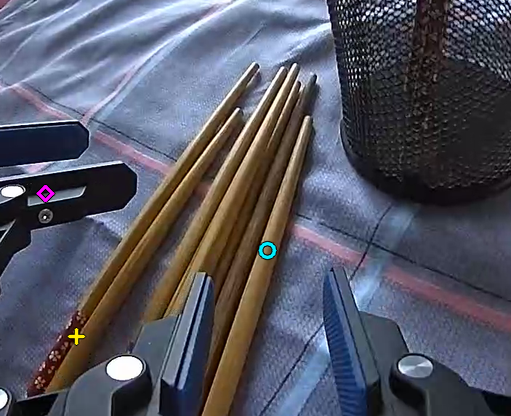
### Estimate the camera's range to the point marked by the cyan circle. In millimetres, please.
151 millimetres

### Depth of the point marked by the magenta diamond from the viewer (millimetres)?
138 millimetres

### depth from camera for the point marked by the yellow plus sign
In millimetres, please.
147 millimetres

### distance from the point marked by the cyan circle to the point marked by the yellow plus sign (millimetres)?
76 millimetres

